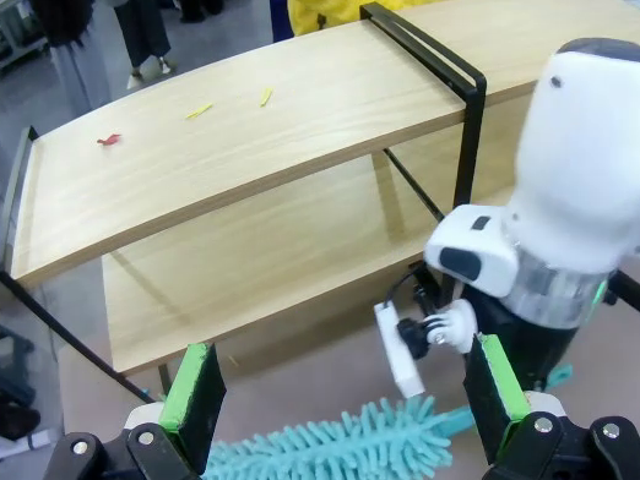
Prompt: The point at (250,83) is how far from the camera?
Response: ~403 millimetres

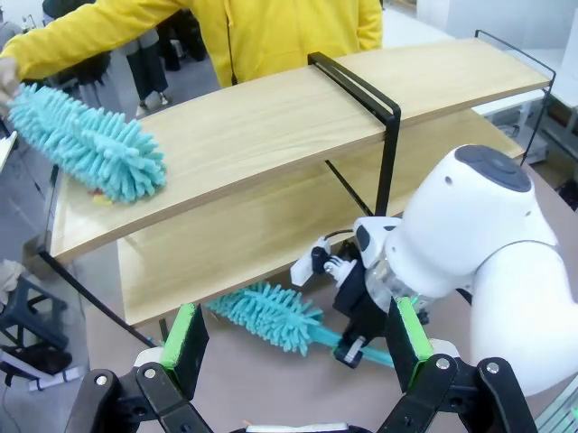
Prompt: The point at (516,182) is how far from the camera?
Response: ~199 millimetres

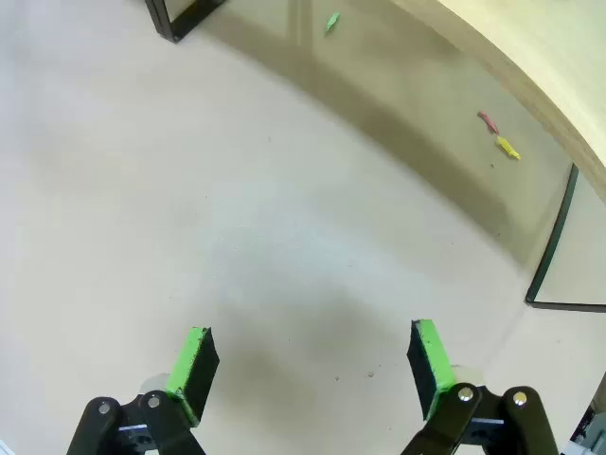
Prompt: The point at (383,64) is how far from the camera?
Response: ~273 millimetres

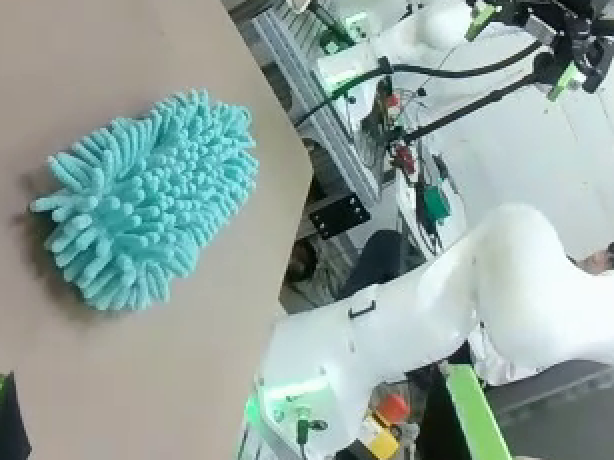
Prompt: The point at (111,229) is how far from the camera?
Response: ~412 millimetres

